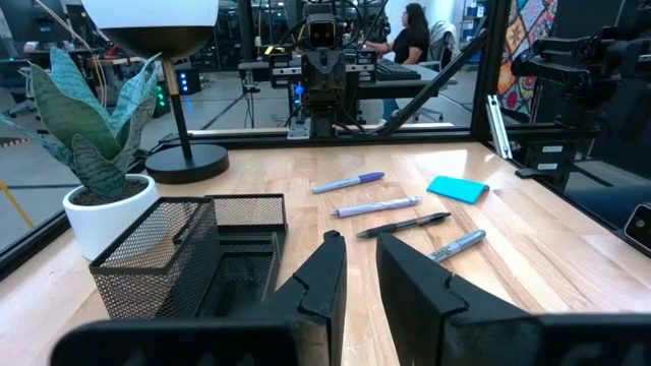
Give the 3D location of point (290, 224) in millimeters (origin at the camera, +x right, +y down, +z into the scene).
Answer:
(-52, 52, 457)

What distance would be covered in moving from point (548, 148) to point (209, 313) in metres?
0.80

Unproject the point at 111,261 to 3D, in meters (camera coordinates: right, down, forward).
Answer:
(-0.158, 0.055, 0.238)

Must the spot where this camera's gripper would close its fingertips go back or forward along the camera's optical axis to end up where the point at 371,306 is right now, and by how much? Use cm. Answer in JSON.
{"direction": "forward", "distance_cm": 20.5}

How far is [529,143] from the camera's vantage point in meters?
0.76

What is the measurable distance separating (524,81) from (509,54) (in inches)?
16.76

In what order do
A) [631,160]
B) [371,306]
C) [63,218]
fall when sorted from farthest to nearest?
[631,160] → [63,218] → [371,306]

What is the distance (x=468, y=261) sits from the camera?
1.212 feet

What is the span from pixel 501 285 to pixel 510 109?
403.3 centimetres

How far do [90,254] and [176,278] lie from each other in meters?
0.23

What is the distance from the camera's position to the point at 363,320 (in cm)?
29.8

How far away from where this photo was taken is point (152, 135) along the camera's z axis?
11.461 feet

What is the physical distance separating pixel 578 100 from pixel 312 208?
677 millimetres

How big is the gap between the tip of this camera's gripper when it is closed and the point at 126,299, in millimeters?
212

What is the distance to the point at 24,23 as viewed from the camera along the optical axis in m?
3.48

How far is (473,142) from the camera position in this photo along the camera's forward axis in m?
0.76

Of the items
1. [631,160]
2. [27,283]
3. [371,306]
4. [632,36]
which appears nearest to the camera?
[371,306]

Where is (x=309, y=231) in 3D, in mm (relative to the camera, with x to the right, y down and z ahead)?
(-25, 60, 439)

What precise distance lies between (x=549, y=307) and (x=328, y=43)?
493 mm

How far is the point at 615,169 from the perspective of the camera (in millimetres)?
2645

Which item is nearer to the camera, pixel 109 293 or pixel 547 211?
pixel 109 293

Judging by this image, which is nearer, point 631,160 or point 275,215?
point 275,215

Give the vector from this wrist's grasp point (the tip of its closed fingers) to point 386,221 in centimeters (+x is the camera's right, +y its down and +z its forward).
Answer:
(7.0, 2.9, 34.6)

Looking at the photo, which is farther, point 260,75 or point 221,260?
point 260,75

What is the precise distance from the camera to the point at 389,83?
1.19 metres

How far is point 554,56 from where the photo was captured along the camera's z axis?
814 mm

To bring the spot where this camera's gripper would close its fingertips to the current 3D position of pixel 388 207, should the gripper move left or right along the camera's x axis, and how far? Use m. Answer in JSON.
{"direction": "right", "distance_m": 0.078}
